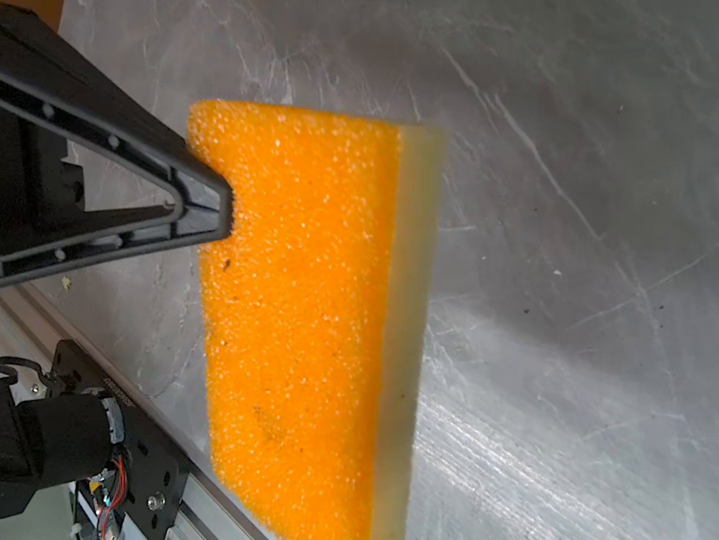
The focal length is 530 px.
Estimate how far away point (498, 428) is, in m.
0.255
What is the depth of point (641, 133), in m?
0.223
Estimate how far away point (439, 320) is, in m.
0.274
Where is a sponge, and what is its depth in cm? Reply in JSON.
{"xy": [315, 280], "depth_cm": 13.1}
